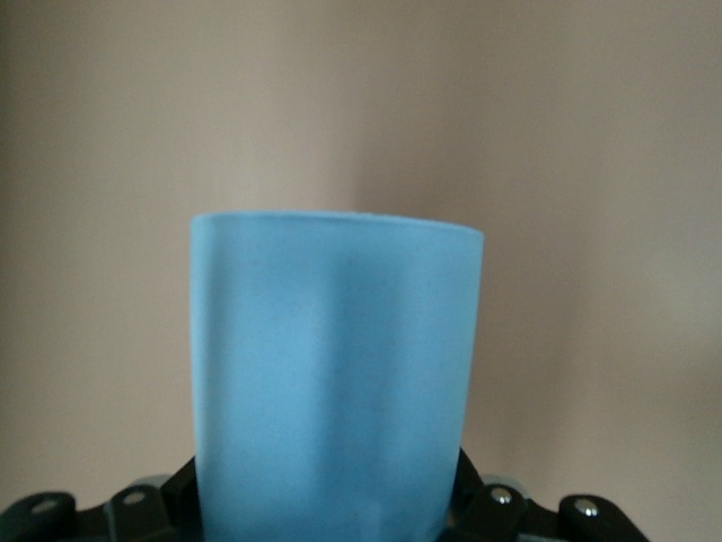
The blue cup at (335, 377) is how far from the camera, in cm? Tell me briefly.
=> Approximately 10.7 centimetres.
Depth-wise, pixel (570, 67) or pixel (305, 226): which comes first? Tell me briefly.
=> Pixel (305, 226).
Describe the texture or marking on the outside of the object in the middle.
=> Plain with faint tiny specks
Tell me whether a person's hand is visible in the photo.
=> No, no hand is visible.
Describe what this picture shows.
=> A light blue cup stands in front of a plain beige background, with black gripper parts visible on both sides at the bottom.
